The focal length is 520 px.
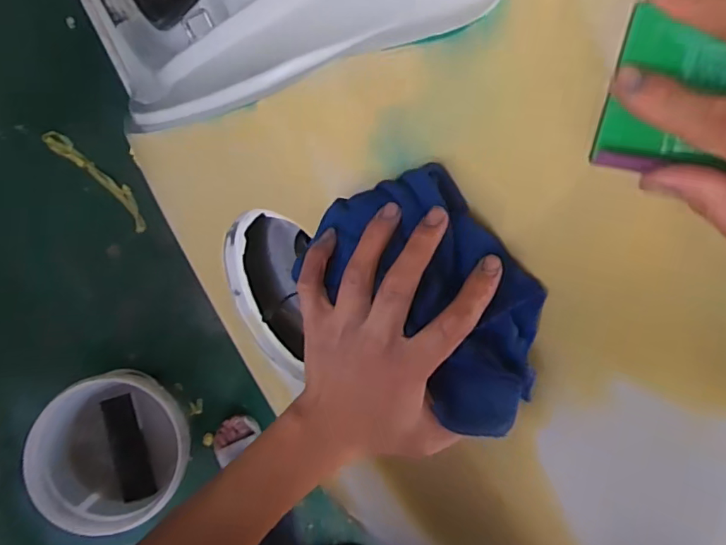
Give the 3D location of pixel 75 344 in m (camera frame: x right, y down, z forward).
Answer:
(-0.945, 0.235, 1.665)

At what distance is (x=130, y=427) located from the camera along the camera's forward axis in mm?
1130

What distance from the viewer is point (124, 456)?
111.7 cm

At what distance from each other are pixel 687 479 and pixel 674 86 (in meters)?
0.25

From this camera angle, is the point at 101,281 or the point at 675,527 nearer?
the point at 675,527

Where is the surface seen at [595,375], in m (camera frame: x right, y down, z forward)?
(0.149, 0.067, 0.348)

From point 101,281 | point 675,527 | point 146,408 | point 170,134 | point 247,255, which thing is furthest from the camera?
point 101,281

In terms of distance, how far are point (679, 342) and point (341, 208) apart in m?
0.22

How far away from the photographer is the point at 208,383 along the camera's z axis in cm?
131.8

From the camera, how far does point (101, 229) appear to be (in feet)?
5.05

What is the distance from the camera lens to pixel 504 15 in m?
0.29

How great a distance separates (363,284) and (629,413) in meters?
0.19

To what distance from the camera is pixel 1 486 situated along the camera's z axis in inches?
46.61

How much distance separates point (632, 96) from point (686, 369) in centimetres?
17.6

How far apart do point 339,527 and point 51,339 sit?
1.09 meters

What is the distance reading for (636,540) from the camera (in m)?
0.38

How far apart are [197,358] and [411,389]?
1.11m

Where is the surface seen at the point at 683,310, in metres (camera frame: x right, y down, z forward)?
(0.180, 0.022, 0.307)

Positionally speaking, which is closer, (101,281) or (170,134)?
(170,134)

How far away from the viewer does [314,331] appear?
347 millimetres

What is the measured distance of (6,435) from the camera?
121.6cm

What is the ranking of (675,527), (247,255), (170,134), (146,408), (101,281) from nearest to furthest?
(675,527) < (247,255) < (170,134) < (146,408) < (101,281)

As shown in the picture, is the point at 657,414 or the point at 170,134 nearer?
the point at 657,414
